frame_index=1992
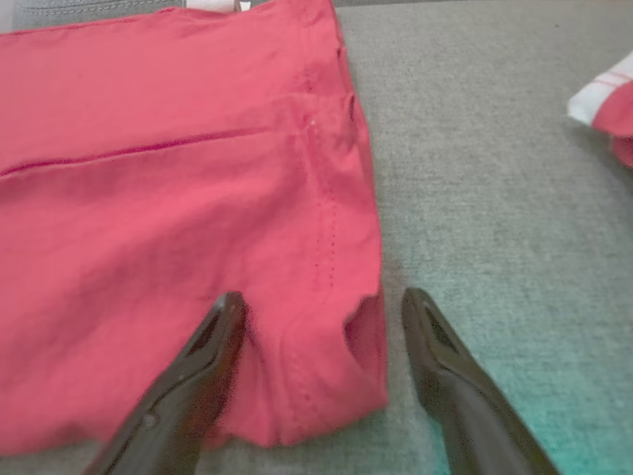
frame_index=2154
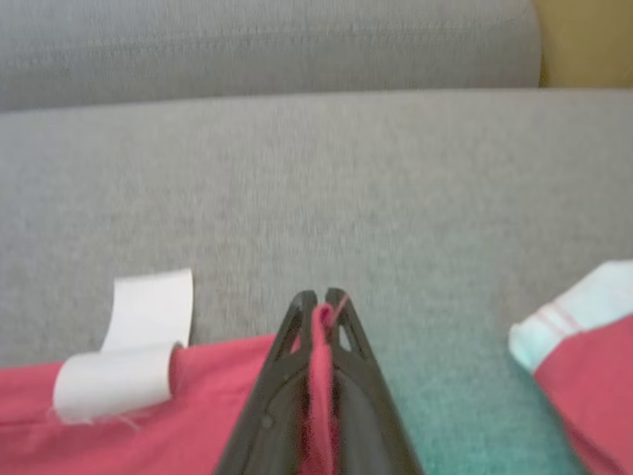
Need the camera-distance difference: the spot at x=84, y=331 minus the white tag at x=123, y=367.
Approx. 2.6 cm

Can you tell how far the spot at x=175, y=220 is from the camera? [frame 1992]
Approx. 10.7 cm

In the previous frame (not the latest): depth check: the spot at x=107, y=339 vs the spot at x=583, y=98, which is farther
The spot at x=583, y=98

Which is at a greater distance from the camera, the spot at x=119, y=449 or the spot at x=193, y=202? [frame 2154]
The spot at x=193, y=202

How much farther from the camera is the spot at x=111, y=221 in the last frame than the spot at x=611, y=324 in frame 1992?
5.8 cm

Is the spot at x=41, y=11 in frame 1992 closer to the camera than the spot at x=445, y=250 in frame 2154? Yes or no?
No

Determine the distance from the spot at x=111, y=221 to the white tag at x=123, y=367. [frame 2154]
Approx. 7.4 cm

